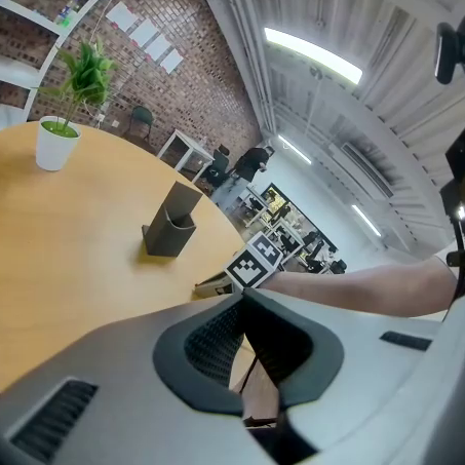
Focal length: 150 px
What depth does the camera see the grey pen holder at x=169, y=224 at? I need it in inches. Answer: 11.0 in.
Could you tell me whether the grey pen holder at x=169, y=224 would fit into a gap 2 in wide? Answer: Nope.
